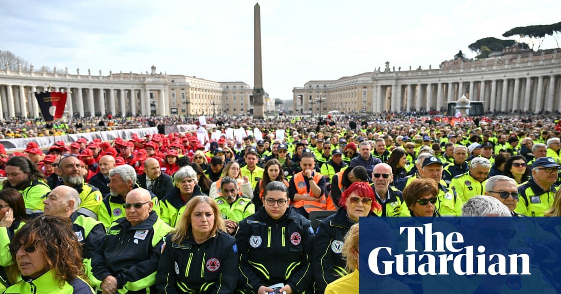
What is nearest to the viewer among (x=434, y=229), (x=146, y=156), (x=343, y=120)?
(x=434, y=229)

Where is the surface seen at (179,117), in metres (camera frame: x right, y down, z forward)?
(-18.54, -5.35, 60.28)

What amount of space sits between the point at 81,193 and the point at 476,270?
4.99 metres

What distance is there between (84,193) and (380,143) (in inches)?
284

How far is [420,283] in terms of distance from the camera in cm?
145

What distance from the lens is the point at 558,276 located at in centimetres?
139

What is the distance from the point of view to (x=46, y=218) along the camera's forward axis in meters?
2.58

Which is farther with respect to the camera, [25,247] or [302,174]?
[302,174]

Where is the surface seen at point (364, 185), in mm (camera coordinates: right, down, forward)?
(803, 365, 3150)

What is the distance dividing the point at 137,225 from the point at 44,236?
106 cm

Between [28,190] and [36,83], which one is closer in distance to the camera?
[28,190]

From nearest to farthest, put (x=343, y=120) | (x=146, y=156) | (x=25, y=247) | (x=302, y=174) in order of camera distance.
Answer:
(x=25, y=247), (x=302, y=174), (x=146, y=156), (x=343, y=120)

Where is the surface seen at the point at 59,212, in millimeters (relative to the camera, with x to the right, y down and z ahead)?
(-2398, 708, 3572)

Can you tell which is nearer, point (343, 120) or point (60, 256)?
point (60, 256)

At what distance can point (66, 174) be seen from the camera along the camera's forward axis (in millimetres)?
5027

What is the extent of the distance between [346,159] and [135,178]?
5847 mm

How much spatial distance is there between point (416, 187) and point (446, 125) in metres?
24.6

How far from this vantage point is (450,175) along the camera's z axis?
22.1ft

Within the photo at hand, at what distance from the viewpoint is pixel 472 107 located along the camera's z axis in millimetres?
52125

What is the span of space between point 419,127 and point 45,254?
22915mm

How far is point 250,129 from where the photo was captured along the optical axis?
2009cm

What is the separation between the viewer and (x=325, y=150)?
8.80 m

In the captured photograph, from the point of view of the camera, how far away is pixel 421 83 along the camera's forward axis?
79.0 meters
